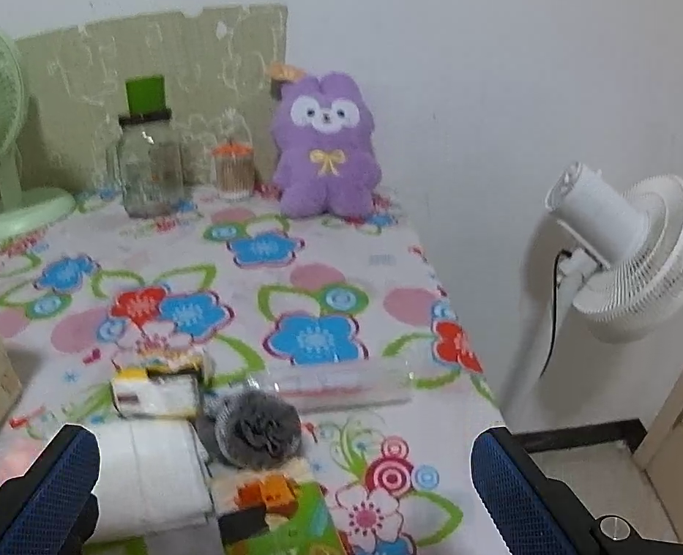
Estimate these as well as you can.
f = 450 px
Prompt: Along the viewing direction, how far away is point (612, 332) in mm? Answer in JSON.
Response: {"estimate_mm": 586}

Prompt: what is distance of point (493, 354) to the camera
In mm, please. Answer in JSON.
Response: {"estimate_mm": 911}

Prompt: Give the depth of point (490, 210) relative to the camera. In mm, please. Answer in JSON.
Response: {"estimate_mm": 755}

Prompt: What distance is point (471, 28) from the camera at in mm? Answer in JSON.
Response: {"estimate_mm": 607}

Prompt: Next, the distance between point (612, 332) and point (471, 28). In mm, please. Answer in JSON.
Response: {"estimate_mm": 501}

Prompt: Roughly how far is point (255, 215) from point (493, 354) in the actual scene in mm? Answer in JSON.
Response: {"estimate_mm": 600}

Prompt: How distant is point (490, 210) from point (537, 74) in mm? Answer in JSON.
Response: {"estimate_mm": 254}

